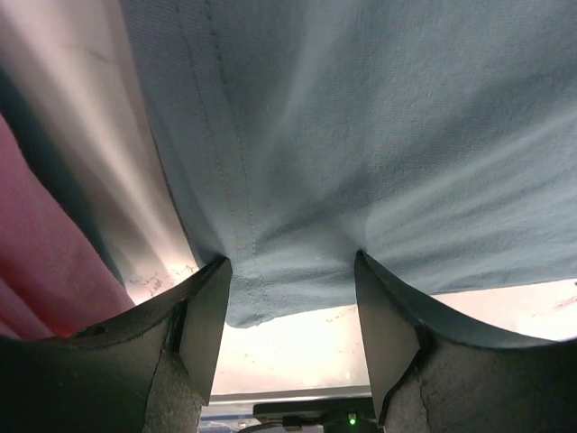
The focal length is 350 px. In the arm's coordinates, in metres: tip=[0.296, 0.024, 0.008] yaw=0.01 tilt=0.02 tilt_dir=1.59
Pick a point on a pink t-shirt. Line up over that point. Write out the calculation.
Pink t-shirt: at (59, 289)
Where the gripper would land: (289, 262)
Gap right in the image ≈ -0.065 m
Gap up in the image ≈ 0.038 m (as if seen from straight overhead; perspective puts the point's pixel below the landing spot)
Image right, in the arm's axes = (cos(yaw), sin(yaw)) = (cos(0.01), sin(0.01)) = (1.000, 0.010)
Image up, in the arm's axes = (-sin(yaw), cos(yaw)) = (-0.010, 1.000)
Move = gap right × image right + gap up × image up = -0.065 × (1.000, 0.010) + 0.038 × (-0.010, 1.000) = (-0.065, 0.037) m
New position = tip + move = (0.296, 0.024) + (-0.065, 0.037) = (0.231, 0.061) m
Length of the move = √((-0.065)² + 0.037²) = 0.075 m
Lined up to begin with (within 0.02 m)? 0.075 ≥ 0.02, so no
